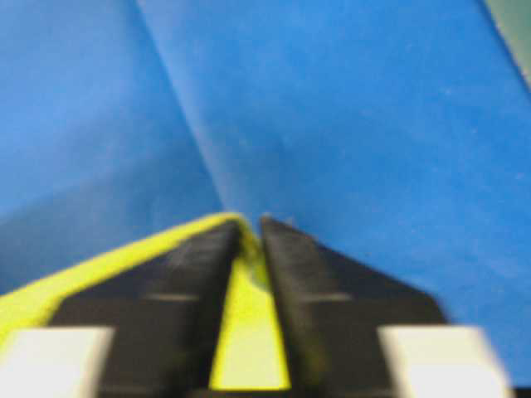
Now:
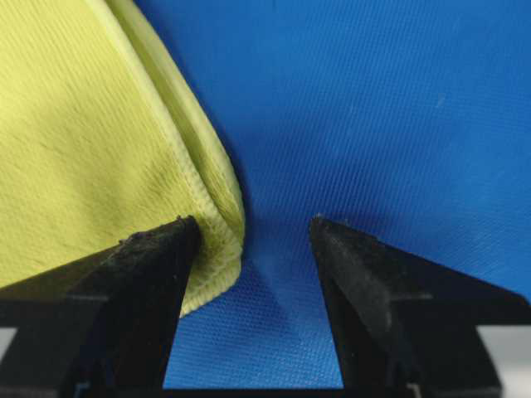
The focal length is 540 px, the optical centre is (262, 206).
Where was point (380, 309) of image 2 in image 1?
on the gripper
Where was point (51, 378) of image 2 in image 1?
on the gripper
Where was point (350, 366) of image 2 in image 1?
on the gripper
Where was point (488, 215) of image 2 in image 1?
out of view
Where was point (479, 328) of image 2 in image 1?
on the gripper
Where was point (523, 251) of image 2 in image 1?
out of view
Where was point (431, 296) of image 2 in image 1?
on the gripper
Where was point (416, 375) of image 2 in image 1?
on the gripper
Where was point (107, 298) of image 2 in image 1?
on the gripper
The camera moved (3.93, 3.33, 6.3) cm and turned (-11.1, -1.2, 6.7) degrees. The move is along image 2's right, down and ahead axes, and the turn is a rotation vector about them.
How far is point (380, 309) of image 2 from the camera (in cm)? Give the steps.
Same point in image 1: it moves with the camera, so can't triangulate
Estimated depth ≈ 9.7 cm
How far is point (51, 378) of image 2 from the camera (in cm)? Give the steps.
Same point in image 1: it moves with the camera, so can't triangulate
Estimated depth ≈ 7.7 cm
